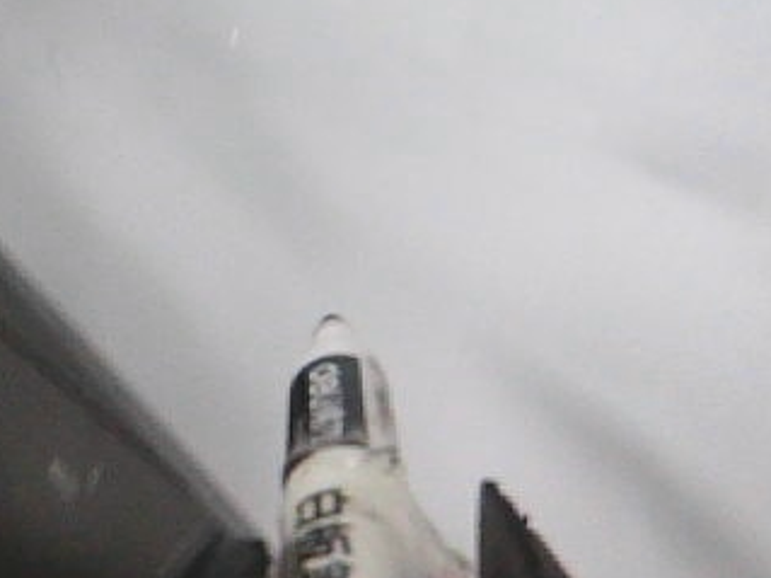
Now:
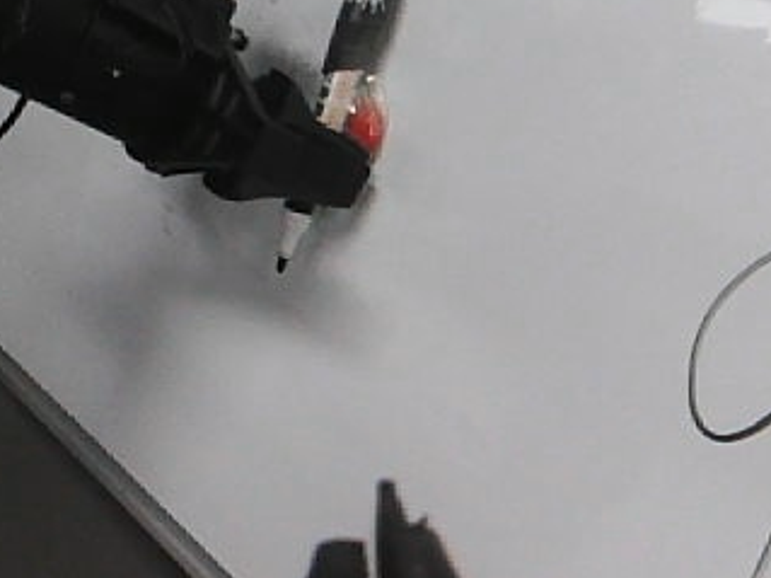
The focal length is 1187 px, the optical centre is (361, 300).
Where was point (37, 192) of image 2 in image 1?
out of view
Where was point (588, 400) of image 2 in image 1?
[502, 304]
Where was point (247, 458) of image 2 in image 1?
[198, 355]
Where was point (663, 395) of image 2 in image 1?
[587, 301]
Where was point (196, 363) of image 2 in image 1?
[125, 247]
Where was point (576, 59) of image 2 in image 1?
out of view
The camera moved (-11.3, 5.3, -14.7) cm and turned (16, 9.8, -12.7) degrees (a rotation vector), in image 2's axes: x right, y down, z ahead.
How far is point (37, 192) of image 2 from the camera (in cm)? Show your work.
In image 1: out of view, so can't triangulate
Depth ≈ 77.6 cm
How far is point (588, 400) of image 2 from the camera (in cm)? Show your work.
In image 1: (502, 304)
Lens distortion: small
Corrected for the turn = (502, 304) rotated by (-16, -9.8, 12.7) degrees = (258, 651)
Disparity in x = 258 - 588 = -330 px
Pixels from centre = 258 - 361 = -103 px
Depth = (focal length * move right - pixels from centre * move ahead) / disparity = (1187 * (-11.3) - (-103) * (-14.7)) / (-330) = (-13413.1 - 1514.1) / (-330) = -14927.2 / (-330) = 45.2 cm
